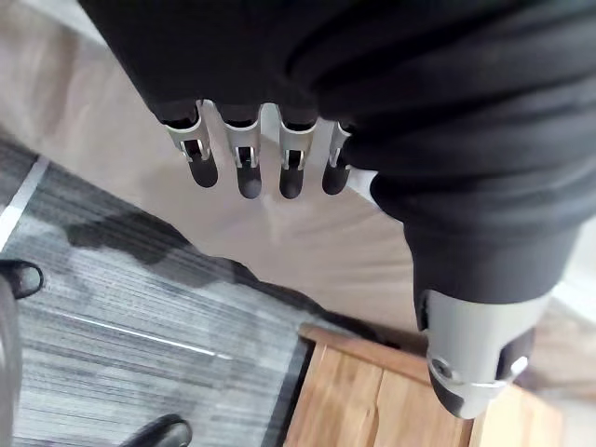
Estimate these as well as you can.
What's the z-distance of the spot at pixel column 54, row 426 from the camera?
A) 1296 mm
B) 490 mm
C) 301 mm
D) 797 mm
B)
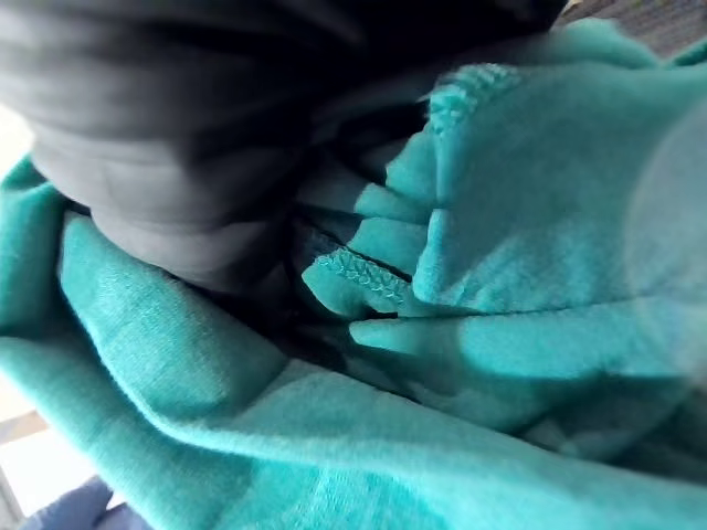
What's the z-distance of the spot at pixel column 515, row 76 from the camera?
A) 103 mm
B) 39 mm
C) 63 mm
C)
